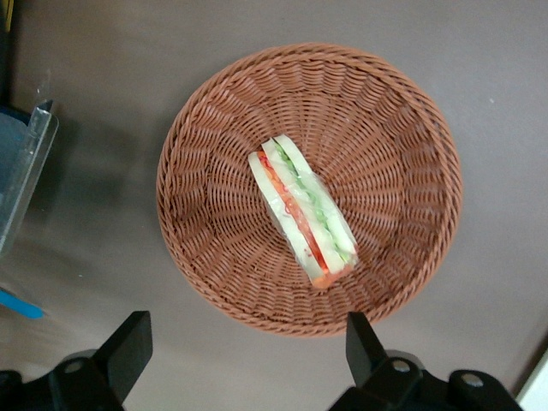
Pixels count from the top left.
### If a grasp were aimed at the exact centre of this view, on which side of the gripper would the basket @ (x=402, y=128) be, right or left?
right

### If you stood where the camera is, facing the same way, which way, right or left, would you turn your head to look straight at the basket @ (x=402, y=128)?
right

